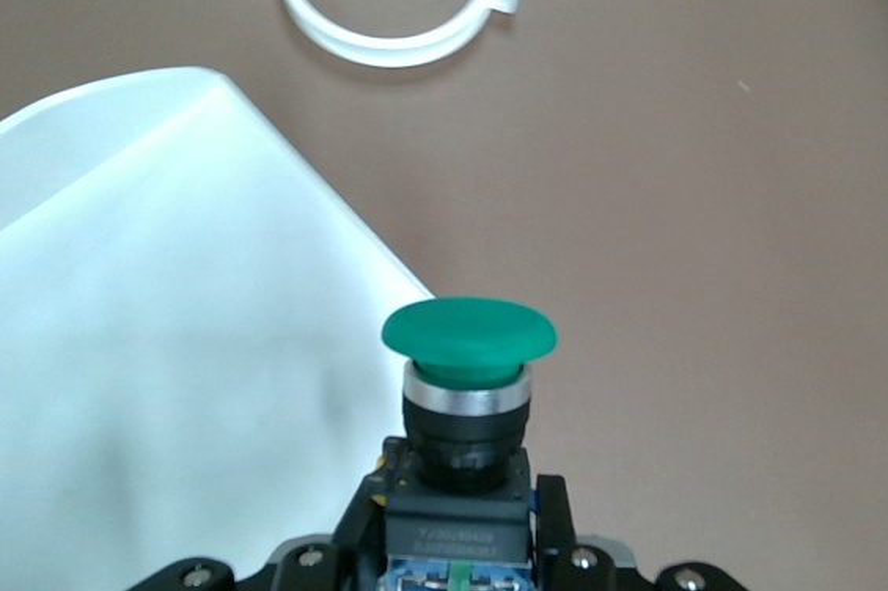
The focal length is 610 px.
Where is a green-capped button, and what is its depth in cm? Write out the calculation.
Position in the image: (466, 343)
Endpoints: (385, 343), (555, 343)
Apparent span = 555 − 385 = 170 px
Physical span ≈ 3.7 cm
Depth = focal length × physical span ÷ apparent span = 610 × 3.7 ÷ 170 = 13.3 cm
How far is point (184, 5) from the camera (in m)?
0.43
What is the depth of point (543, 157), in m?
0.44
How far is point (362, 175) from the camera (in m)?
0.42
